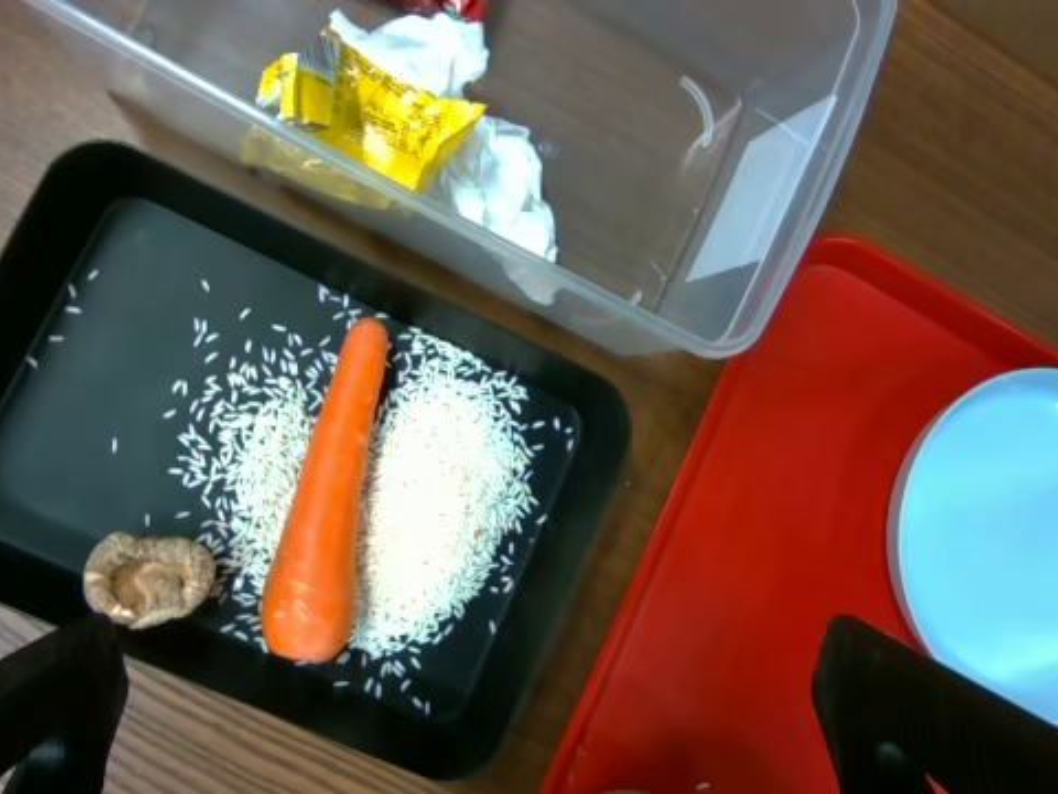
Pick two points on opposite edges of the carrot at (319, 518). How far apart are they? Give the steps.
True size ≈ 13.1 cm
Opposite edges: (302, 660), (340, 354)
Size in pixels = √((340 − 302)² + (660 − 354)²) = 308 px
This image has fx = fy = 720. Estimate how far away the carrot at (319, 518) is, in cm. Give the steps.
Depth = focal length × true size / size in pixels = 720 × 13.1 / 308 = 30.6 cm
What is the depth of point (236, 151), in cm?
30.5
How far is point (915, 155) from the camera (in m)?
0.402
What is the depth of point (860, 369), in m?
0.385
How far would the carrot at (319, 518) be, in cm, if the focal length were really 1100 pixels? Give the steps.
Depth = focal length × true size / size in pixels = 1100 × 13.1 / 308 = 46.8 cm
